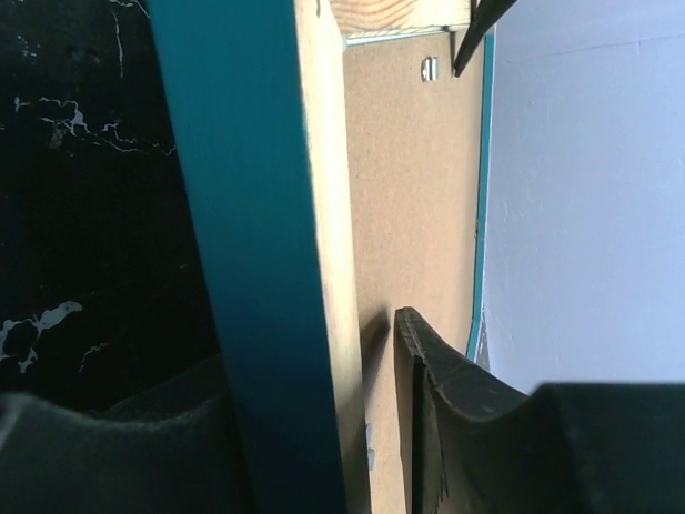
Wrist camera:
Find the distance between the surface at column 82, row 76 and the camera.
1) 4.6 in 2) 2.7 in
1)

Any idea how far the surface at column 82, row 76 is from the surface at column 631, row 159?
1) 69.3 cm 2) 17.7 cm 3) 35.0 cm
1)

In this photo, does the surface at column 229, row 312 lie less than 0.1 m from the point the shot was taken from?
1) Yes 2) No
1)

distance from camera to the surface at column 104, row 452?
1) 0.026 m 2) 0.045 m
2)

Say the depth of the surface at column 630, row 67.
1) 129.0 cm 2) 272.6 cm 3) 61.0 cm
3)

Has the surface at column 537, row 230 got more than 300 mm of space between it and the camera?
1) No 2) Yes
2)

